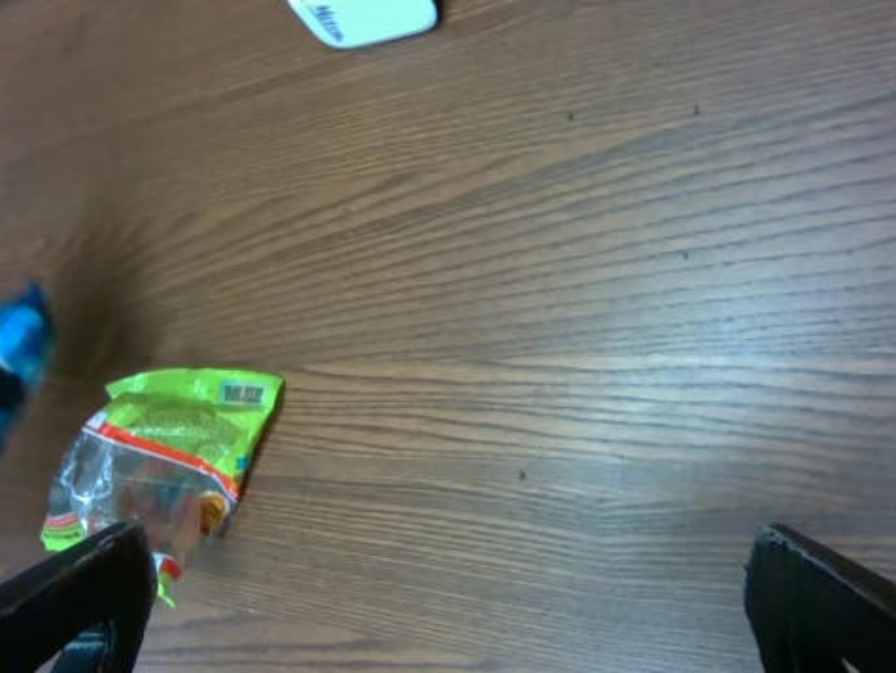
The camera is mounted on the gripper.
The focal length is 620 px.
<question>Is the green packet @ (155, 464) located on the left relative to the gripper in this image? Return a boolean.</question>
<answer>True</answer>
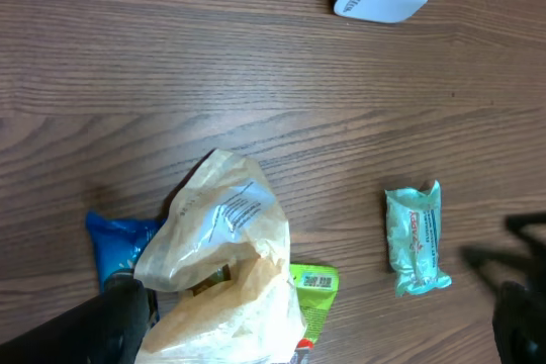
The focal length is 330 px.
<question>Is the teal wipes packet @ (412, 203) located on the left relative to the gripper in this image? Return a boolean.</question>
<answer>False</answer>
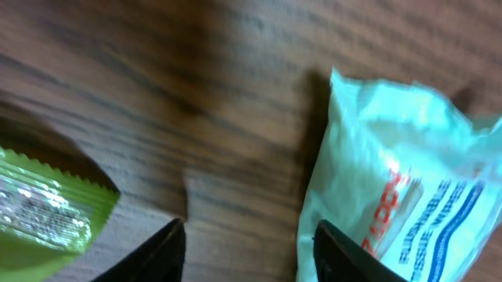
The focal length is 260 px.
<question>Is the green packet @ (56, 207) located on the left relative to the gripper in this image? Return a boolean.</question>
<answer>True</answer>
